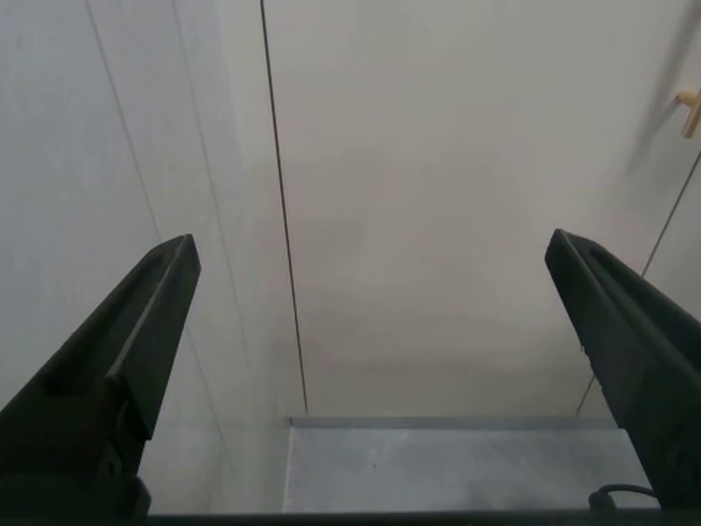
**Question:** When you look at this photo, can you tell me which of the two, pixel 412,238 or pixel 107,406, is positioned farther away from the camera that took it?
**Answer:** pixel 412,238

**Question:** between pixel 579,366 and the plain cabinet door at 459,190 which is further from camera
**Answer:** pixel 579,366

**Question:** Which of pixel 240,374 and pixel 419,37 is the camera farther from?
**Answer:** pixel 240,374

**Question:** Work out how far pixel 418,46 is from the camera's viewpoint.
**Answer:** 36.5 centimeters

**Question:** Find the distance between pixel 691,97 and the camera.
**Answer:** 40.4 centimeters

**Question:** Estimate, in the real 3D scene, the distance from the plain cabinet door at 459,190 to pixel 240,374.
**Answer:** 26.6 centimeters

